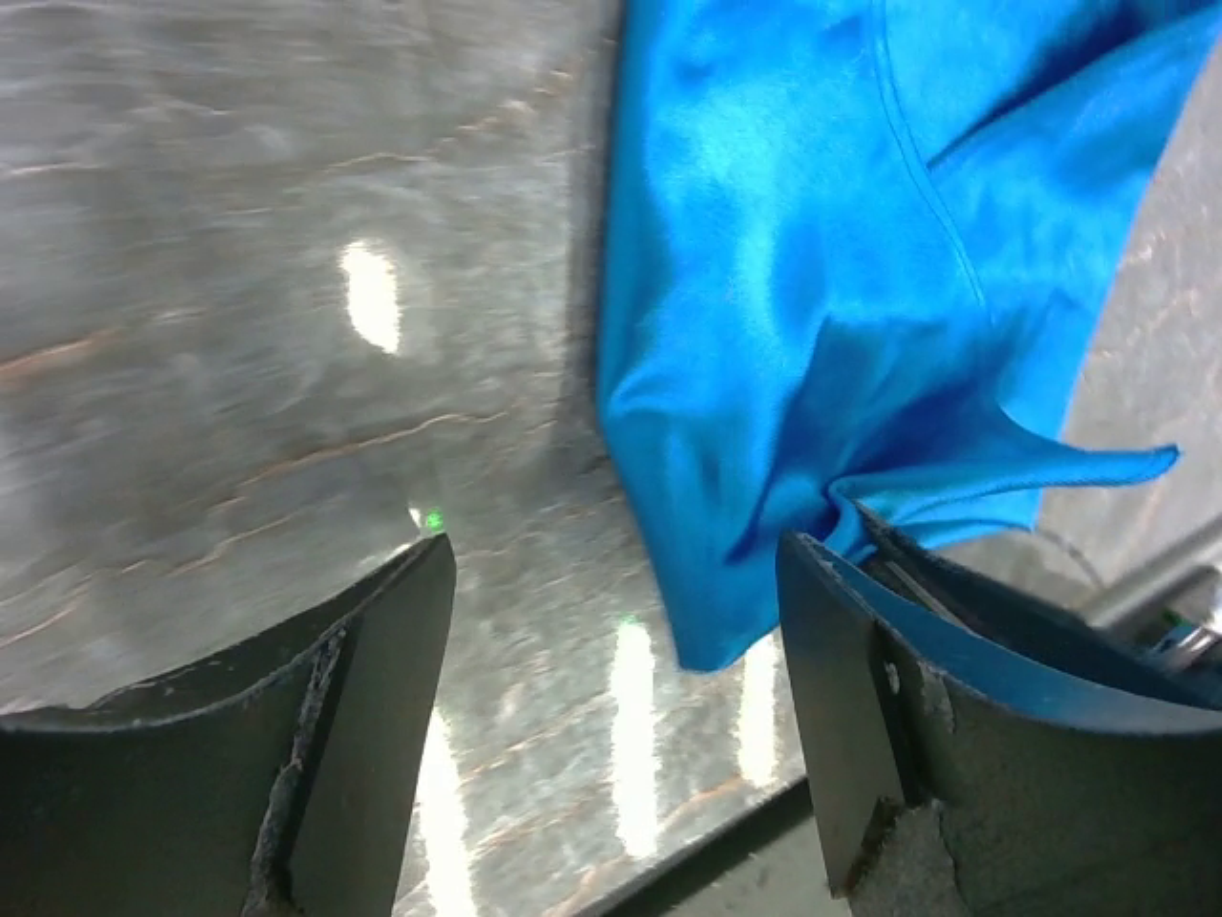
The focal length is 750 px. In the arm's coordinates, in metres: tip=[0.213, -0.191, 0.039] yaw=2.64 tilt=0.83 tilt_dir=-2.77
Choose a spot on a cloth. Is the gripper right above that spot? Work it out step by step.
Cloth: at (871, 201)
Where the gripper would land: (535, 510)
Gap right in the picture ≈ 0.106 m
Gap up in the picture ≈ 0.071 m
Picture right, in the arm's axes = (cos(yaw), sin(yaw)) = (cos(2.64), sin(2.64)) = (-0.877, 0.481)
Picture up, in the arm's axes = (-sin(yaw), cos(yaw)) = (-0.481, -0.877)
Move = gap right × picture right + gap up × picture up = 0.106 × (-0.877, 0.481) + 0.071 × (-0.481, -0.877) = (-0.127, -0.011) m
Target = tip + move = (0.213, -0.191) + (-0.127, -0.011) = (0.086, -0.202) m
Distance to move = √((-0.127)² + (-0.011)²) = 0.127 m
Lined up (within 0.02 m)? 0.127 ≥ 0.02, so no
